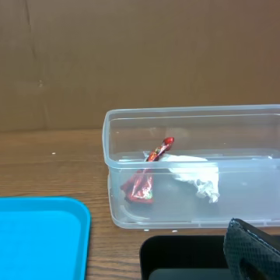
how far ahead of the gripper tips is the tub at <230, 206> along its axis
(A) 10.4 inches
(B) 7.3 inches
B
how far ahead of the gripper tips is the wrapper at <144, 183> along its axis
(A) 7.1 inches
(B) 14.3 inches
A
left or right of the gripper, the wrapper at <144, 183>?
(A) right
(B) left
A
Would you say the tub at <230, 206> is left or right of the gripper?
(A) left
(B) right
B
